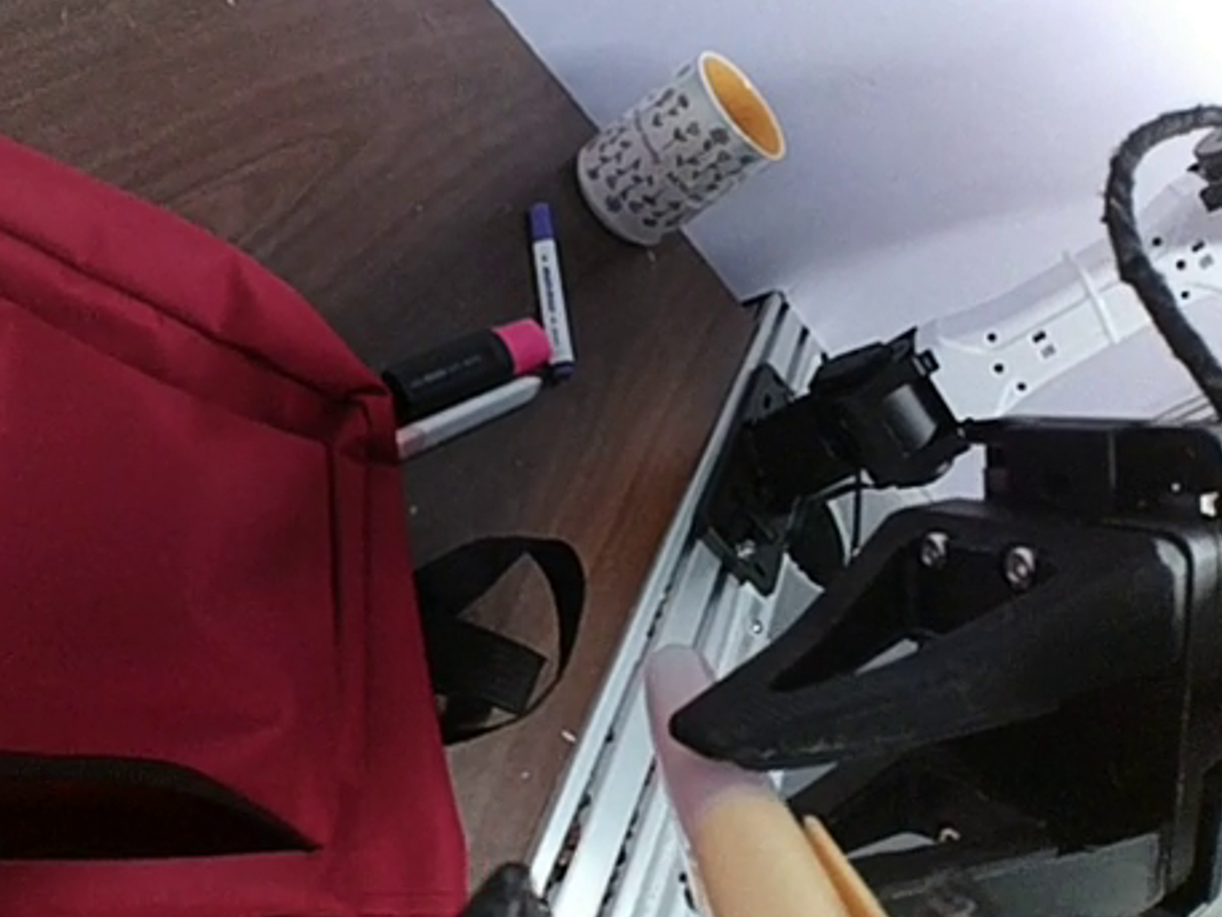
Query: hey which is further back, the bag or the patterned cup
A) the patterned cup
B) the bag
Result: A
Query: Width of the patterned cup please.
A) 16.3 centimetres
B) 8.1 centimetres
C) 32.5 centimetres
Result: B
Query: please estimate depth for the pen located at column 552, row 298
A) 98.2 centimetres
B) 50.0 centimetres
Result: B
